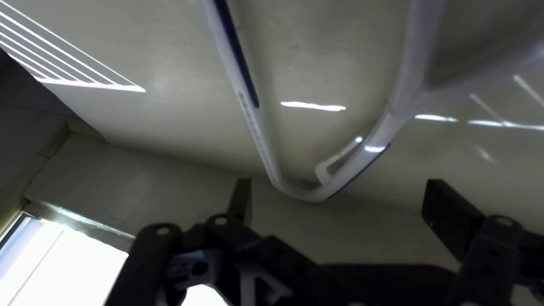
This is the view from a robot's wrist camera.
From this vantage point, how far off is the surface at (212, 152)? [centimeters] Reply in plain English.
The range from the camera to the surface at (212, 152) is 26.4 centimeters.
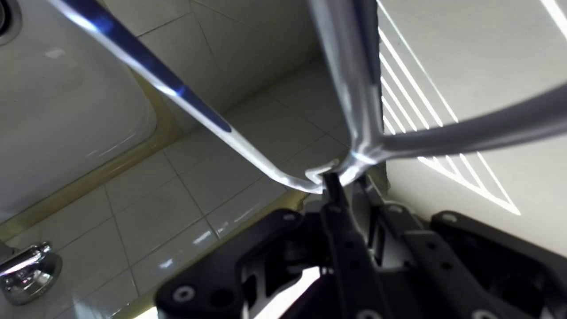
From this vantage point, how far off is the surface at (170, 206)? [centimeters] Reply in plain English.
The range from the camera to the surface at (170, 206) is 47.6 centimeters.
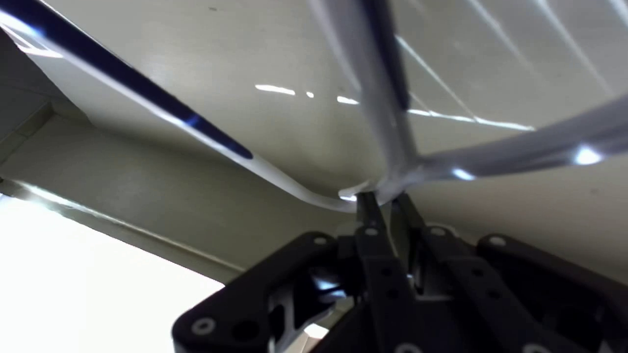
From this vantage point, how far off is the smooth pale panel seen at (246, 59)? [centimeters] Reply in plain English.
The range from the camera to the smooth pale panel seen at (246, 59) is 19.8 centimeters.
